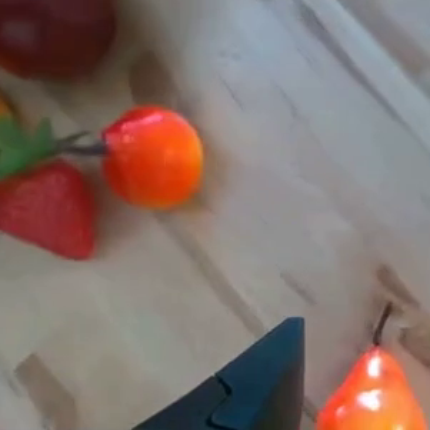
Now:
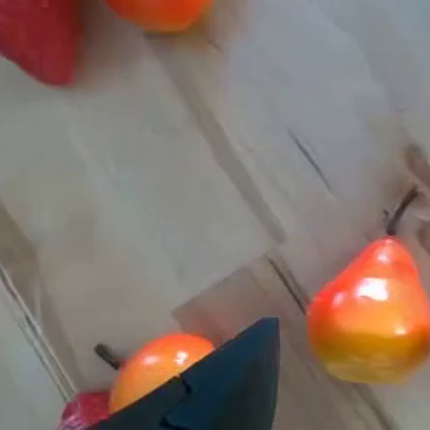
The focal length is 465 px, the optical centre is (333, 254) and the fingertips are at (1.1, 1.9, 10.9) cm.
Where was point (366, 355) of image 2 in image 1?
out of view
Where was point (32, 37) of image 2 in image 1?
[57, 227]
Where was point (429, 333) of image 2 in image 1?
out of view
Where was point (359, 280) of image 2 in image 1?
[357, 393]
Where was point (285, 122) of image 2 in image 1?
[272, 260]
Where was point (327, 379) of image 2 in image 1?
out of view
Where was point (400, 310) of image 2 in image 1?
[395, 417]
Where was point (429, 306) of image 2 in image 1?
[417, 408]
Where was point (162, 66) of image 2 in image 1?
[166, 231]
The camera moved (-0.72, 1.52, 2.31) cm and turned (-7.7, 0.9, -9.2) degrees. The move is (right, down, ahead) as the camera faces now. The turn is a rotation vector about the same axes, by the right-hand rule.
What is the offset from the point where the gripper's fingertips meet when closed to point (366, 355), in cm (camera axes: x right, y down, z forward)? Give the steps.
Match in image 1: out of view, so can't triangulate
Depth by eye ≈ 10.6 cm
Right of the camera = (x − centre x) × depth / focal length = (366 − 333) × 10.6 / 465 = 0.8 cm
Down from the camera = (y − centre y) × depth / focal length = (355 − 254) × 10.6 / 465 = 2.3 cm
From the fingertips = (right, down, depth) − fingertips = (0.8, 2.3, 10.6) − (1.1, 1.9, 10.9) = (-0.3, 0.4, -0.3) cm
Between the fingers? yes
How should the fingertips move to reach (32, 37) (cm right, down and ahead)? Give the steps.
Match in image 1: (57, 227)
Lens distortion: small
With the camera's turn undone = (57, 227) rotated by (7.7, -0.9, 9.2) degrees = (54, 117)
Shift in y = 117 − 37 = 80 px
Pixels from centre = 117 − 254 = -137 px
Depth = (focal length × move down − pixels from centre × move ahead) / shift = (465 × 1.52 − (-137) × 2.31) / 80 = (706.8 − (-316.47)) / 80 = 1023.27 / 80 = 12.8 cm
Right of the camera = (x − centre x) × depth / focal length = (32 − 333) × 12.8 / 465 = -8.3 cm
Down from the camera = (y − centre y) × depth / focal length = (37 − 254) × 12.8 / 465 = -6.0 cm
From the fingertips = (right, down, depth) − fingertips = (-8.3, -6.0, 12.8) − (1.1, 1.9, 10.9) = (-9.4, -7.9, 1.9) cm
Between the fingers? no
